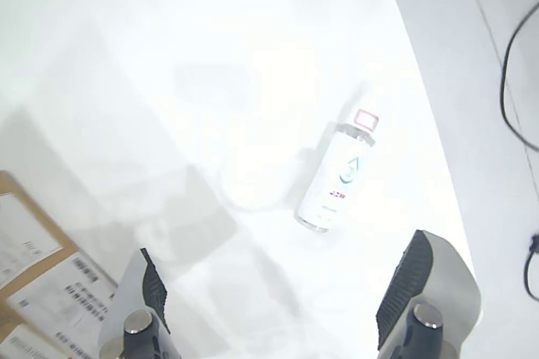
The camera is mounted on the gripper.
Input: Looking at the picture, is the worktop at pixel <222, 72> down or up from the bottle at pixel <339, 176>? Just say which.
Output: up
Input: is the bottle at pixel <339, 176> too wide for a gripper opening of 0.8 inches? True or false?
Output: True.
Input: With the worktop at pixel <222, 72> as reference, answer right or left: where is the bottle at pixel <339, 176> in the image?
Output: right
